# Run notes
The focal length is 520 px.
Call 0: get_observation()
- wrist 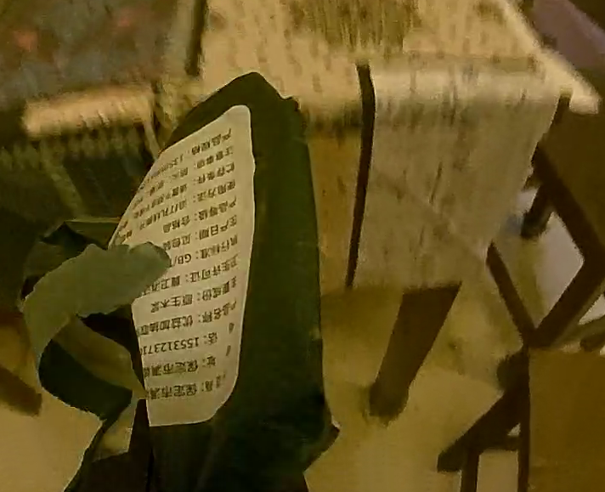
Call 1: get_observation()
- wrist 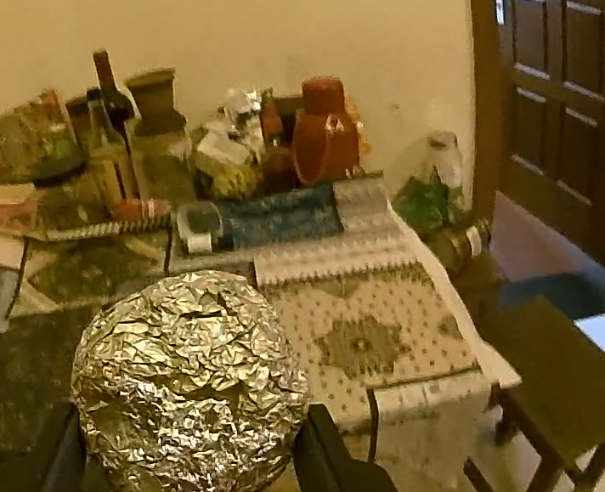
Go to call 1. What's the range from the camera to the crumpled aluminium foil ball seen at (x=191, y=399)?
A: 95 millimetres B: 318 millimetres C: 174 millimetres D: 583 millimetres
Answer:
A
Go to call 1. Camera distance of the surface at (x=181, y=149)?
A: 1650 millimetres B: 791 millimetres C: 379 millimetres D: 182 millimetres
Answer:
B
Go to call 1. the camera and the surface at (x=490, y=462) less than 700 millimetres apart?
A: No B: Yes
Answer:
A
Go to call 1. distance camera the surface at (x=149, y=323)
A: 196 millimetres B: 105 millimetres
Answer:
B
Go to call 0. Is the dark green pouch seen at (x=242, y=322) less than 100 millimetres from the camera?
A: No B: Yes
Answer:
B
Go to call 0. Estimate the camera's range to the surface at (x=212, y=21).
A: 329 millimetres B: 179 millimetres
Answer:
A
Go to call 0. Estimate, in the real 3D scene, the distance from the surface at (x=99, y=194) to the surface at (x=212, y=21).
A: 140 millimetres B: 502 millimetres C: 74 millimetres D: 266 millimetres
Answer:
A
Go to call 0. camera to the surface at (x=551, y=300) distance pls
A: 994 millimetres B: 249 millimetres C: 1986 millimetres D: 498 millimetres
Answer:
A
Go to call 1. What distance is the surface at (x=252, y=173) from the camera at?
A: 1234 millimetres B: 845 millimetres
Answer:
B
